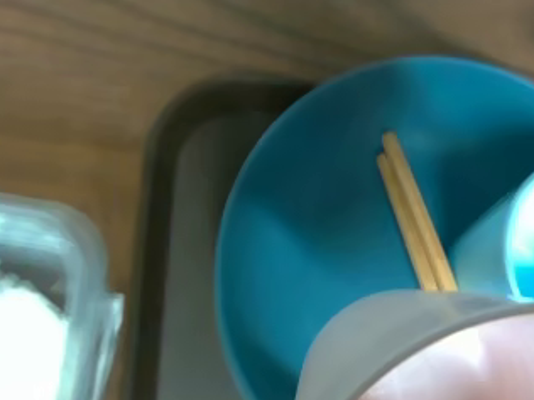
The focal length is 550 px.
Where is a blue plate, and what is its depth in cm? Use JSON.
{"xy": [311, 254], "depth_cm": 27.5}
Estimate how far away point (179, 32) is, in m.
0.287
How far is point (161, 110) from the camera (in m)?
0.280
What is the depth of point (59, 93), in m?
0.277
